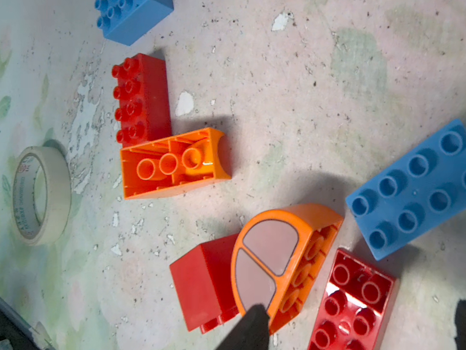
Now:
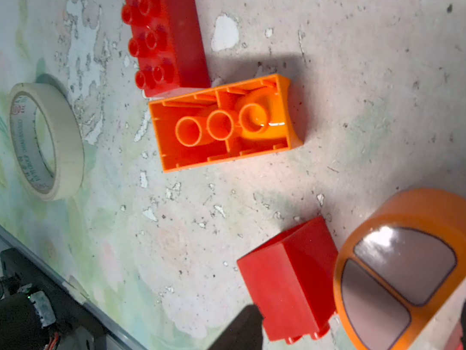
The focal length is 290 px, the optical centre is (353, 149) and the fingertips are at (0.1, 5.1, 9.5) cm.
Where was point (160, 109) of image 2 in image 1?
[128, 154]
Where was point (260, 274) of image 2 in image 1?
[184, 274]
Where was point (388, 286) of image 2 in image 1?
[262, 264]
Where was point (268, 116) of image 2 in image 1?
[202, 156]
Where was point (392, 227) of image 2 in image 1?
[263, 220]
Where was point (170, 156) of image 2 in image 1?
[130, 187]
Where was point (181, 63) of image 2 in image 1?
[151, 124]
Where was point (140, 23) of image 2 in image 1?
[125, 98]
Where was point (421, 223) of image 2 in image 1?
[279, 214]
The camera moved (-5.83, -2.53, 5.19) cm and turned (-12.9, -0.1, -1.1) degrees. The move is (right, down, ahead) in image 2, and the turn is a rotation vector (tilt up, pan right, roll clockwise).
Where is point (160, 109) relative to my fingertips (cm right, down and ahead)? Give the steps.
Match in image 1: (128, 154)
Lens distortion: small
With the camera's turn undone = (128, 154) rotated by (12.9, 0.1, 1.1) degrees = (124, 83)
Parallax in x = 124 − 160 = -36 px
Pixels from centre = 124 − 353 = -229 px
Depth = (focal length × move right − pixels from centre × move ahead) ÷ parallax = (290 × (-5.83) − (-229) × 5.19) ÷ (-36) = (-1690.7 − (-1188.51)) ÷ (-36) = -502.19 ÷ (-36) = 13.9 cm
Right of the camera = (x − centre x) × depth ÷ focal length = (160 − 353) × 13.9 ÷ 290 = -9.3 cm
Down from the camera = (y − centre y) × depth ÷ focal length = (109 − 149) × 13.9 ÷ 290 = -1.9 cm
From the fingertips = (right, down, depth) − fingertips = (-9.3, -1.9, 13.9) − (0.1, 5.1, 9.5) = (-9.4, -7.0, 4.4) cm
Between the fingers? no
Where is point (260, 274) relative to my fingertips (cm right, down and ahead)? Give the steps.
Match in image 1: (184, 274)
Lens distortion: small
With the camera's turn undone = (184, 274) rotated by (12.9, 0.1, 1.1) degrees = (194, 199)
Parallax in y = 199 − 274 = -75 px
Pixels from centre = 199 − 149 = 50 px
Depth = (focal length × move down − pixels from centre × move ahead) ÷ parallax = (290 × (-2.53) − 50 × 5.19) ÷ (-75) = (-733.7 − 259.5) ÷ (-75) = -993.2 ÷ (-75) = 13.2 cm
Right of the camera ≈ -4.3 cm
Down from the camera ≈ 5.3 cm
From the fingertips = (right, down, depth) − fingertips = (-4.3, 5.3, 13.2) − (0.1, 5.1, 9.5) = (-4.4, 0.2, 3.7) cm
Between the fingers? no
